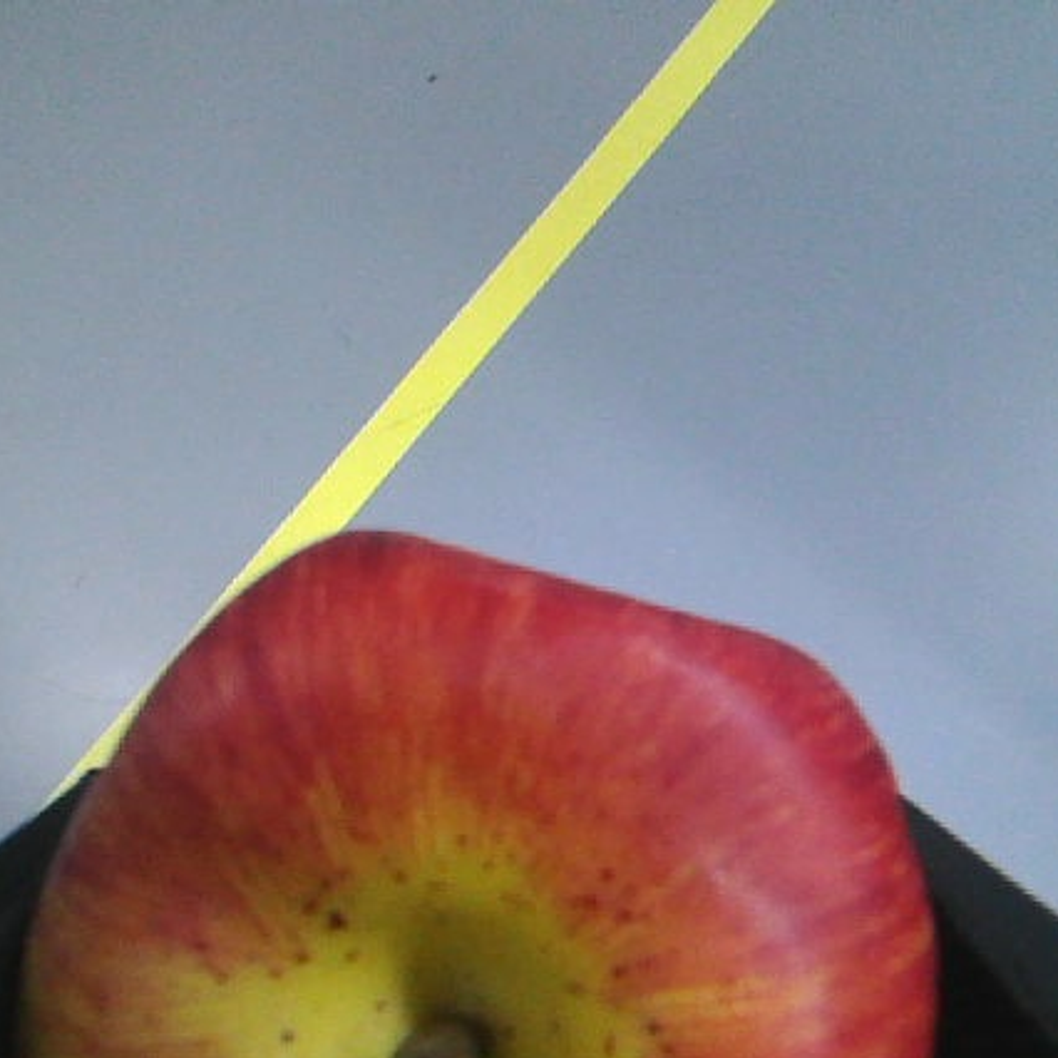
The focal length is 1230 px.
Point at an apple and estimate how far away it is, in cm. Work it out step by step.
Position in the image: (473, 843)
Endpoints: (58, 861), (915, 861)
Apparent size = 915 - 58 = 857 px
Physical size ≈ 6.0 cm
Distance from the camera = focal length · physical size / apparent size = 1230 · 6.0 / 857 = 8.6 cm
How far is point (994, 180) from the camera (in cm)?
126.7
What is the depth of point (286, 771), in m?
0.082
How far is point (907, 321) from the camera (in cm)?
122.3
